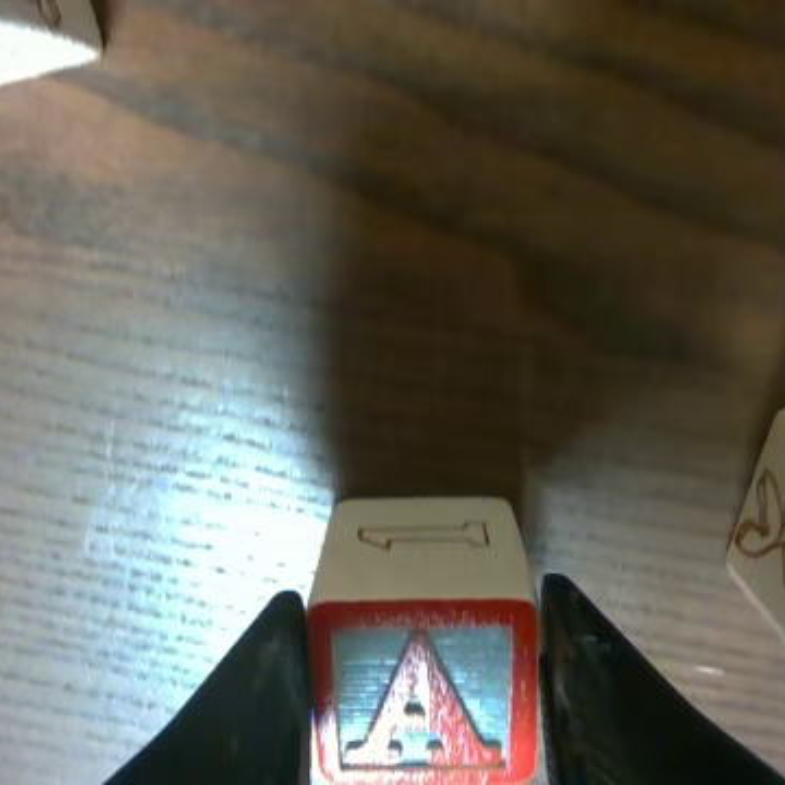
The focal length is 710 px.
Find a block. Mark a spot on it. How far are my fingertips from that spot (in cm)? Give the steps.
Where the fingertips would meet: at (404, 649), depth: about 9.5 cm
Block: at (424, 611), depth: about 8.6 cm
Ahead = object depth - fingertip depth = 8.6 - 9.5 = -0.9 cm
Right of the fingertips: about 0.2 cm
Down from the fingertips: about -0.8 cm
Distance = sqrt(ahead^2 + right^2 + down^2) = sqrt((-0.9)^2 + 0.2^2 + (-0.8)^2) = 1.2 cm
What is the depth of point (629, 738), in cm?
6.0
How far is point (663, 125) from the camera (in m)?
0.101
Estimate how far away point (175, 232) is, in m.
0.106
